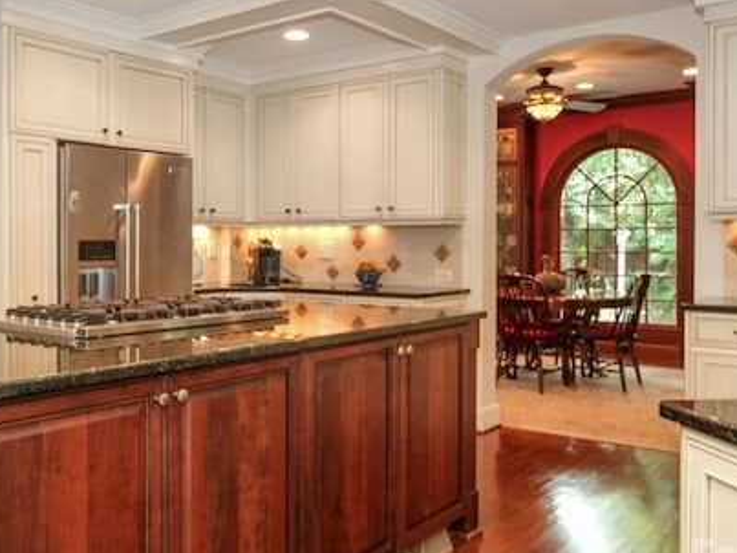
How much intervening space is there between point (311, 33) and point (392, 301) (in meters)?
1.76

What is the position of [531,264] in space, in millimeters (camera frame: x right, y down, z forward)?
(1751, -134, 8630)

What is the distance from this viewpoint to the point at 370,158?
5302 millimetres

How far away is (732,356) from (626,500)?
2.78 feet

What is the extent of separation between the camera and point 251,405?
2.19 metres

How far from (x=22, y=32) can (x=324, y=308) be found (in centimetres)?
220

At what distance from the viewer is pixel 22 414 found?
162 centimetres

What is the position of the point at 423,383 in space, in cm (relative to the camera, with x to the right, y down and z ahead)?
(20, 40, 294)

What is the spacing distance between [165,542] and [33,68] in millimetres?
2918

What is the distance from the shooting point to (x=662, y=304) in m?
8.07

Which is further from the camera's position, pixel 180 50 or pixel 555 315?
pixel 555 315

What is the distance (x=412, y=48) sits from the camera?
16.3ft

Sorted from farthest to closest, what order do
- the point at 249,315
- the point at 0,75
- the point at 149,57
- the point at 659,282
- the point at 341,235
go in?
1. the point at 659,282
2. the point at 341,235
3. the point at 149,57
4. the point at 0,75
5. the point at 249,315

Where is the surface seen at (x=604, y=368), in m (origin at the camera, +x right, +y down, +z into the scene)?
(2.13, 0.84, 7.31)

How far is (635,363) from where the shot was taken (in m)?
6.79

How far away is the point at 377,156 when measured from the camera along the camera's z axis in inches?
207

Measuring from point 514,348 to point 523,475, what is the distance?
107 inches

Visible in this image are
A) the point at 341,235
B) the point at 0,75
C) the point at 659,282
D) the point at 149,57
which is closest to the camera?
the point at 0,75

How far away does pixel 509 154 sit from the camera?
8511 mm

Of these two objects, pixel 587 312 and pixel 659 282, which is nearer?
pixel 587 312

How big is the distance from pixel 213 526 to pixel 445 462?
125 centimetres

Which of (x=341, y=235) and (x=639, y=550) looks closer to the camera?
(x=639, y=550)

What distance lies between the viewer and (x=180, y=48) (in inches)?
186
